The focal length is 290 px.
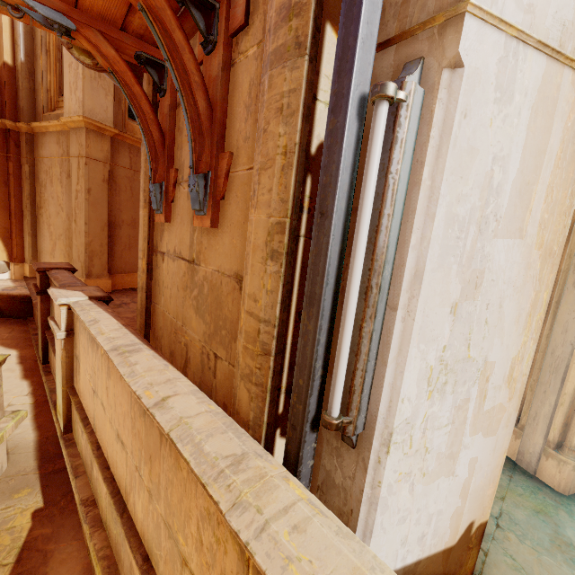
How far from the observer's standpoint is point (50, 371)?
17.0ft

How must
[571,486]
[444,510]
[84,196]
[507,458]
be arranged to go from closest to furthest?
[444,510], [571,486], [507,458], [84,196]

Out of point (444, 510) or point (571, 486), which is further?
point (571, 486)

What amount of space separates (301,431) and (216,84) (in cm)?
221

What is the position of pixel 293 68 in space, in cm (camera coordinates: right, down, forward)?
(3, -99, 130)

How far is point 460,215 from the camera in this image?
128 centimetres

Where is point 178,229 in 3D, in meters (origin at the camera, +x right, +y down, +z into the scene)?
(-1.03, -0.55, 2.72)

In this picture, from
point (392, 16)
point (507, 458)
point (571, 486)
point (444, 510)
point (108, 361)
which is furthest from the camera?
point (507, 458)

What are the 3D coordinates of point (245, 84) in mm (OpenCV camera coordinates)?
(-259, -1259, 1779)

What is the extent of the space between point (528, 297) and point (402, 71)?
1.32 metres

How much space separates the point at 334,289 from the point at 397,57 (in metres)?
1.09

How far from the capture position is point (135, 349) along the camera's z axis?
7.75ft

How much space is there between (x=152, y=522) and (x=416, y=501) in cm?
163

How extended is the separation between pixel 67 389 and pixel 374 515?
12.7 feet

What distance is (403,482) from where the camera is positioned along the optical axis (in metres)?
1.51

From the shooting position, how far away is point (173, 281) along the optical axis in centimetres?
284

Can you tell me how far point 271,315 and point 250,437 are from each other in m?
0.67

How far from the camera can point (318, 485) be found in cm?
174

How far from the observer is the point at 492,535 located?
238 centimetres

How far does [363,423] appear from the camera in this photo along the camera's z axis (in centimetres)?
146

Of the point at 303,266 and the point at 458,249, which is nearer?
the point at 458,249

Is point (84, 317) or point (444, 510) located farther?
point (84, 317)

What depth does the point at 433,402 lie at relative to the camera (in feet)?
4.82
